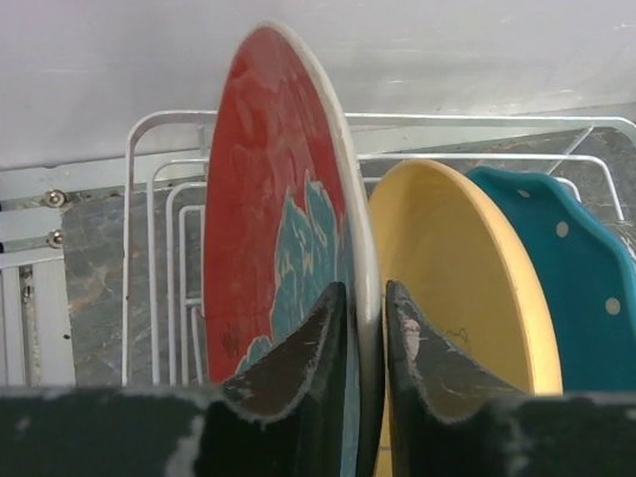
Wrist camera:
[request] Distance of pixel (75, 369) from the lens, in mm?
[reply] 334
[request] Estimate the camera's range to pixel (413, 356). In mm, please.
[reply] 90
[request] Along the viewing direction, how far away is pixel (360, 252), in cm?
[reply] 12.7
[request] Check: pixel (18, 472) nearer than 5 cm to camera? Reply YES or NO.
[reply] YES.
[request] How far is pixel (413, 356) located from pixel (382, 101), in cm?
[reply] 32.4
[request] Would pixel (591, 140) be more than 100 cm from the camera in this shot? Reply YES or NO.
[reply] NO.
